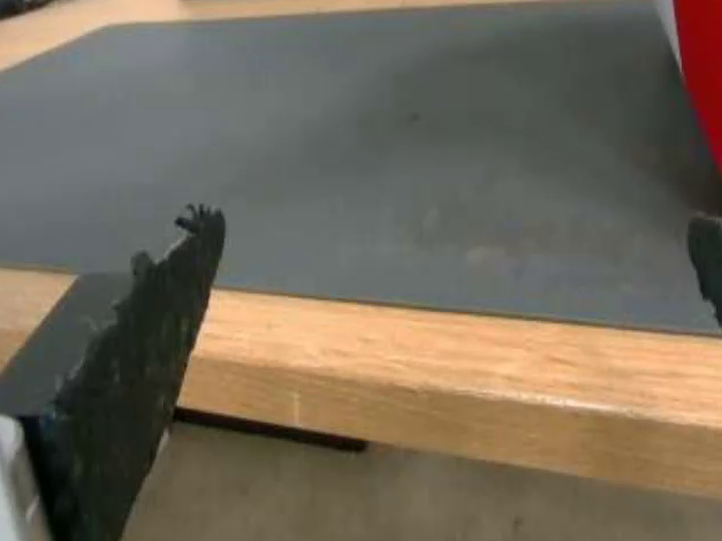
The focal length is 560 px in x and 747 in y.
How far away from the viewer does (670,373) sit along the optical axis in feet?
0.63

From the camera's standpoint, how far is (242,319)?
0.25 metres

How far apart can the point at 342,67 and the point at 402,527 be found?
815mm

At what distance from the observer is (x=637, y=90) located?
34.1 cm

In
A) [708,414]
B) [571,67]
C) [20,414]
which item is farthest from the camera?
[571,67]

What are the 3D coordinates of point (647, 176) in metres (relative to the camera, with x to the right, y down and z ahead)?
(0.145, -0.035, 0.270)

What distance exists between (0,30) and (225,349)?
29.32 inches

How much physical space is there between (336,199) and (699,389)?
0.18 meters

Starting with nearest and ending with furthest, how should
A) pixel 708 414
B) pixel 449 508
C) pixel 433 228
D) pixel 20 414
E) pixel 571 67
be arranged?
pixel 20 414 < pixel 708 414 < pixel 433 228 < pixel 571 67 < pixel 449 508

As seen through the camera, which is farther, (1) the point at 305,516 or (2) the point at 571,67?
(1) the point at 305,516

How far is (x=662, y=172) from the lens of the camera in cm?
27.2

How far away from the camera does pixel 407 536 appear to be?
42.63 inches

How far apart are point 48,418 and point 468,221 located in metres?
0.22

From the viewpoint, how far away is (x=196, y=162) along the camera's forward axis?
0.36 m

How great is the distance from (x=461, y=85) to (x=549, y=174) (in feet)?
0.41

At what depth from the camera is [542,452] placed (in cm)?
20.4

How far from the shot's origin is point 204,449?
1.33 meters

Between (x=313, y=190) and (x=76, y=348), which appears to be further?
(x=313, y=190)

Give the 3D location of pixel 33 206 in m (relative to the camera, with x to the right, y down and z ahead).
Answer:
(-0.197, -0.030, 0.358)

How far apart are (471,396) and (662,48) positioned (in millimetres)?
298

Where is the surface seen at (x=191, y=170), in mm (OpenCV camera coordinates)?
(-104, -47, 357)

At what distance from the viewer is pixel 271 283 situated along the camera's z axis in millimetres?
262

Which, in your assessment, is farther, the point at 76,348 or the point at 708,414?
the point at 708,414
